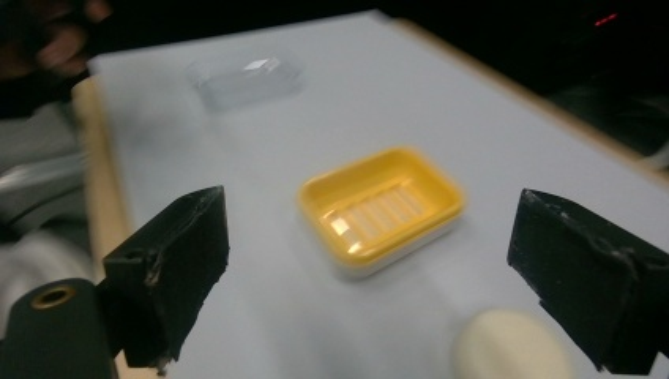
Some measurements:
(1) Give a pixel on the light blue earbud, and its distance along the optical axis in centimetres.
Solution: This image doesn't seem to have a light blue earbud in it.
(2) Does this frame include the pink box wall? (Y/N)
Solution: N.
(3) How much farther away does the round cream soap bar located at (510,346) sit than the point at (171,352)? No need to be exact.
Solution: Close to 14 cm.
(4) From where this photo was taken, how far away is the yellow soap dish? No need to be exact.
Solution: 32 cm or so.
